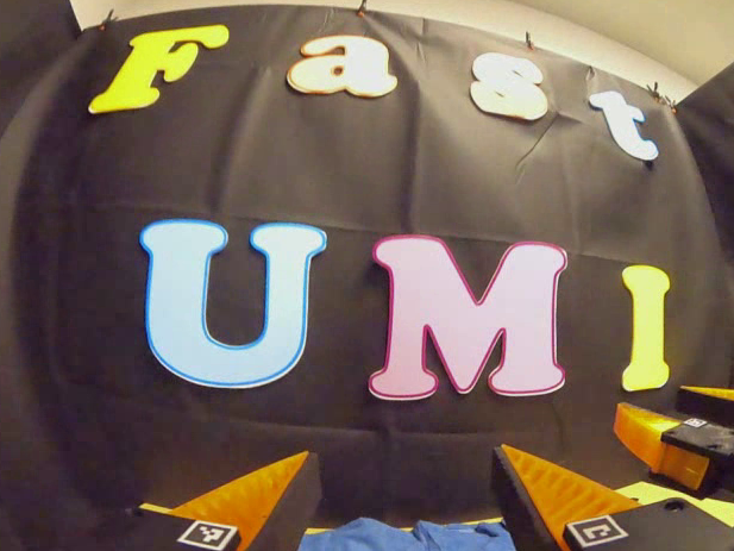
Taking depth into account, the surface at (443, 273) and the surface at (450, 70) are 19.8 inches apart.
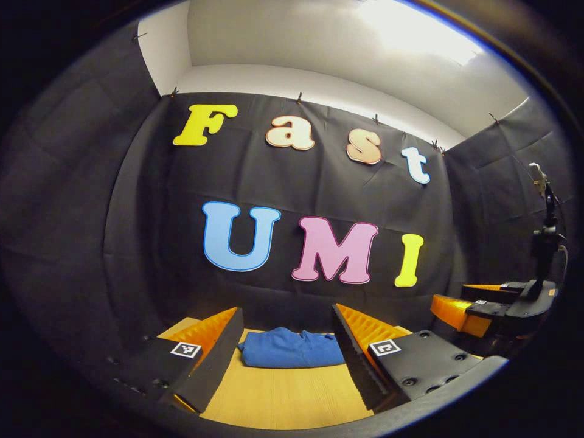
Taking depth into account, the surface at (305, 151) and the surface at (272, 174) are 7.8 inches apart.
